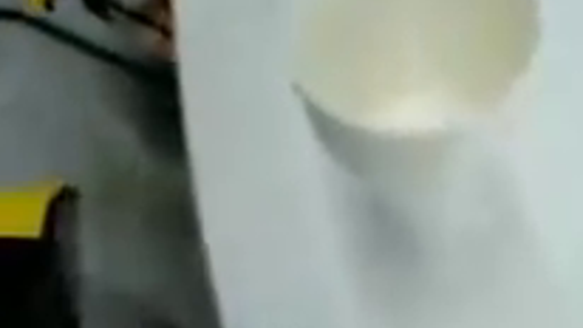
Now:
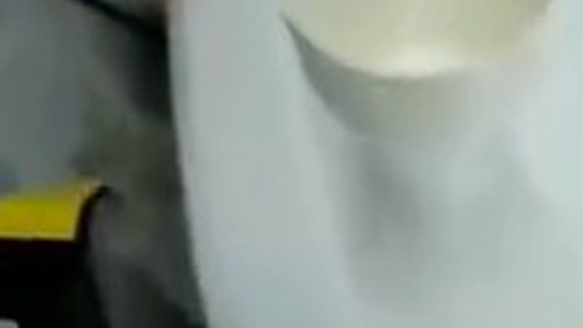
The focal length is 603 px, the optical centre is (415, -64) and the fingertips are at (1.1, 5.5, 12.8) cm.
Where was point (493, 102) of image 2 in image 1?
[486, 146]
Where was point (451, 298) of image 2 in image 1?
[451, 325]
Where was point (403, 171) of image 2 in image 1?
[401, 208]
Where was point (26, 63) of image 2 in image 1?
[36, 111]
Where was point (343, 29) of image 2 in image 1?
[341, 88]
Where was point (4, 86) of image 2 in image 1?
[16, 133]
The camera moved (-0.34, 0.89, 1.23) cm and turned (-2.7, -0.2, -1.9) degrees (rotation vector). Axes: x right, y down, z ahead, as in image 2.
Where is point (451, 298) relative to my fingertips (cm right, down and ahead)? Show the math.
Same point in image 1: (451, 325)
Lens distortion: too large to triangulate
Depth ≈ 18.2 cm
Right of the camera ≈ 1.2 cm
Down from the camera ≈ 12.6 cm
Offset = (right, down, depth) - fingertips = (1.2, 12.6, 18.2) - (1.1, 5.5, 12.8) = (0.1, 7.1, 5.4) cm
Would the fingertips close on that exact spot? no
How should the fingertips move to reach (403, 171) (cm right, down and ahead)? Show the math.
Same point in image 1: (401, 208)
Lens distortion: too large to triangulate
Depth ≈ 21.9 cm
Right of the camera ≈ -0.5 cm
Down from the camera ≈ 9.0 cm
Offset = (right, down, depth) - fingertips = (-0.5, 9.0, 21.9) - (1.1, 5.5, 12.8) = (-1.6, 3.5, 9.1) cm
Would the fingertips close on that exact spot? no
